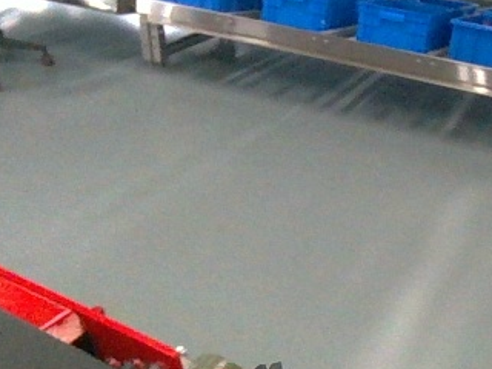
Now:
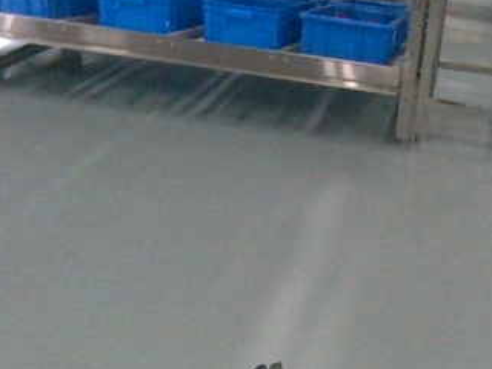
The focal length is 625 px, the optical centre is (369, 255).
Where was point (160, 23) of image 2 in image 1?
[316, 21]
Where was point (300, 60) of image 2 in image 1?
[446, 65]
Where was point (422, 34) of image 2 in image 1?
out of view
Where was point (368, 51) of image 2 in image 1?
out of view
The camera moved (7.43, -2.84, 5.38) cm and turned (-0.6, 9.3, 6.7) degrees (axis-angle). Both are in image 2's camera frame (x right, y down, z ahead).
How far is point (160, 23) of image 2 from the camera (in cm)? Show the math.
Same point in image 1: (316, 21)
Lens distortion: small
Without the rotation = (316, 21) rotated by (0.6, -9.3, -6.7) degrees = (183, 20)
Shift in x = 183 − 160 = 23 px
Pixels from centre = 183 − 369 = -186 px
Depth = (focal length × move right − pixels from centre × move ahead) / shift = (625 × 7.43 − (-186) × 5.38) / 23 = (4643.75 − (-1000.68)) / 23 = 5644.43 / 23 = 245.4 cm
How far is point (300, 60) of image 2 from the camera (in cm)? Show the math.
Same point in image 1: (446, 65)
Lens distortion: small
Without the rotation = (446, 65) rotated by (0.6, -9.3, -6.7) degrees = (321, 57)
Shift in x = 321 − 300 = 21 px
Pixels from centre = 321 − 369 = -48 px
Depth = (focal length × move right − pixels from centre × move ahead) / shift = (625 × 7.43 − (-48) × 5.38) / 21 = (4643.75 − (-258.24)) / 21 = 4901.99 / 21 = 233.4 cm
